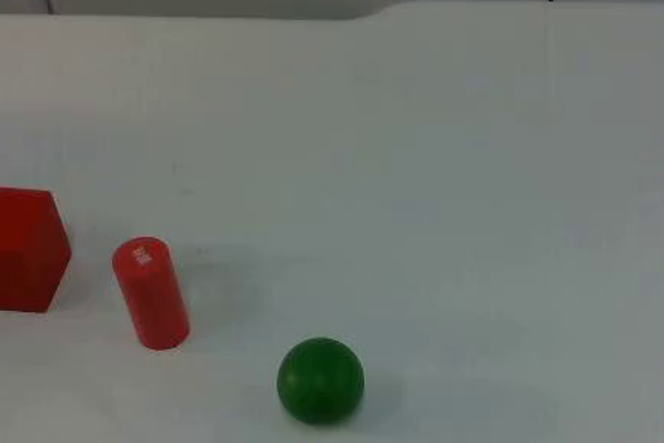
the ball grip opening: 42 millimeters
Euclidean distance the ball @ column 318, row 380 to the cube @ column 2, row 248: 186 millimeters
